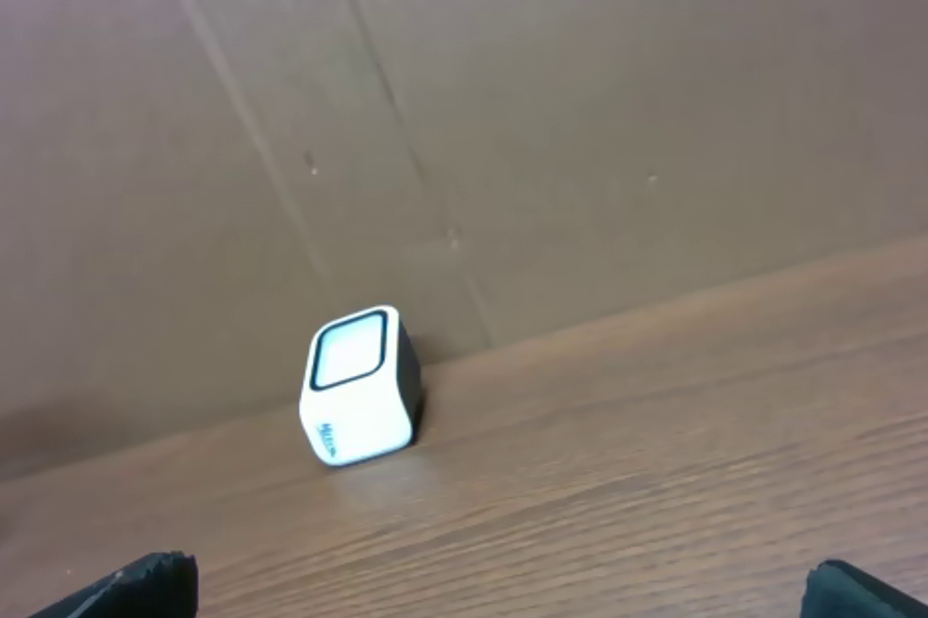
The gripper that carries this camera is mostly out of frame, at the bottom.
Projected onto the approach axis, the distance from the fingertips to the boxy white scanner at (359, 389) comes to 15.4 inches.
Horizontally, the boxy white scanner at (359, 389) is offset from the gripper to the left.
